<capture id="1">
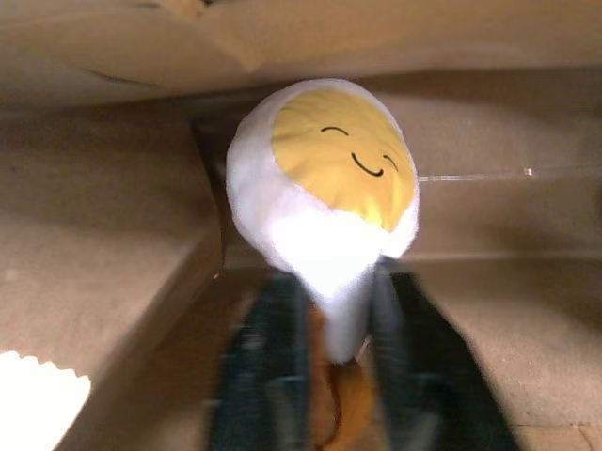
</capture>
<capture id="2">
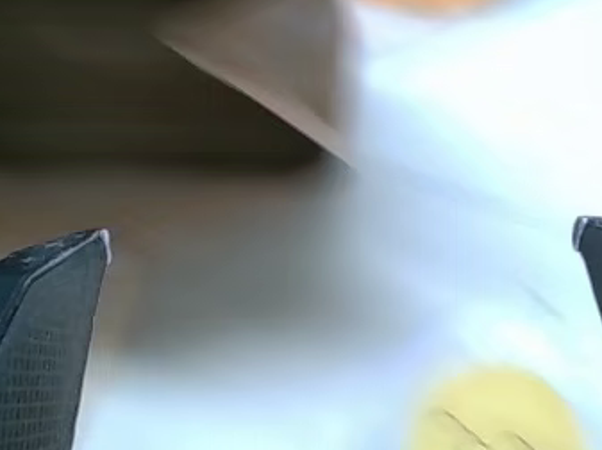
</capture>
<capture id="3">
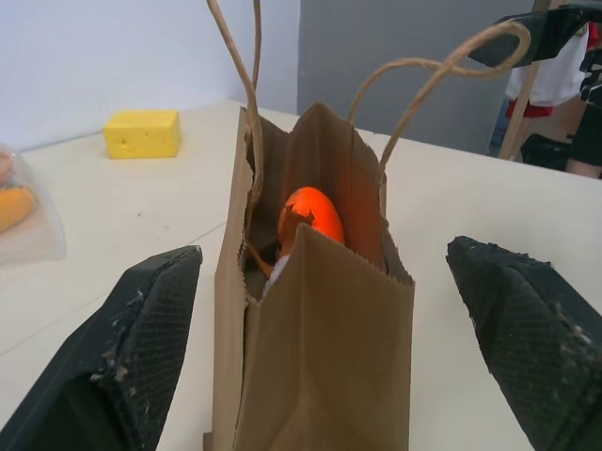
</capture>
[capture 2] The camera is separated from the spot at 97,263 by 100 mm.
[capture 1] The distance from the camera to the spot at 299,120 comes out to 99 mm.
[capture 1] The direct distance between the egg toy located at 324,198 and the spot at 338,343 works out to 36 mm.
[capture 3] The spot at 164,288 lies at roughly 75 mm from the camera.
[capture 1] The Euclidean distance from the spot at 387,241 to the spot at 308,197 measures 25 mm.
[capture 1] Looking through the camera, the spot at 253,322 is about 75 mm away.
